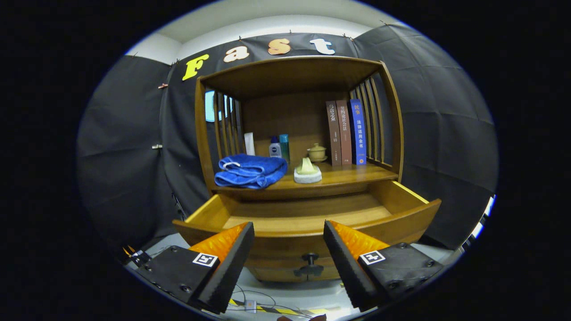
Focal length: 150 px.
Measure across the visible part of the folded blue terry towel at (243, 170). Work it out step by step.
True size ≈ 18.8 cm
Opposite edges: (221, 169), (284, 174)
Size in the image = sqrt((284 - 221)^2 + (174 - 169)^2) = 63 px
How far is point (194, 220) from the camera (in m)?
0.245
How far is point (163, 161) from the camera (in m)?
0.936
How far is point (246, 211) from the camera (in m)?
0.440
